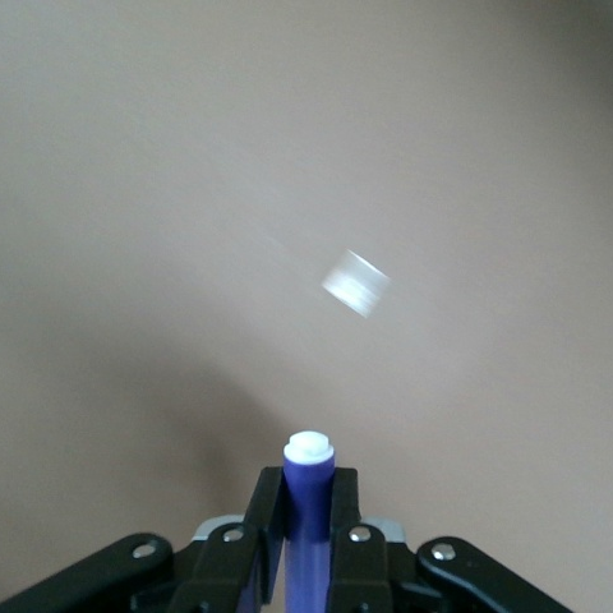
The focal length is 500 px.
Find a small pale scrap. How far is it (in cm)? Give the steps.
Pixel: (353, 281)
Edges: (334, 267), (378, 298)
Apparent span = √((378 − 334)² + (298 − 267)²) = 54 px
Physical span ≈ 3.4 cm
Depth = focal length × physical span / apparent span = 500 × 3.4 / 54 = 31.5 cm
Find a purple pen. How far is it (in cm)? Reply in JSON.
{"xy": [307, 454], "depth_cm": 14.9}
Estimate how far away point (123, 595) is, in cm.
10.0
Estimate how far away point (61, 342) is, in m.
0.288
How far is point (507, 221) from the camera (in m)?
0.321
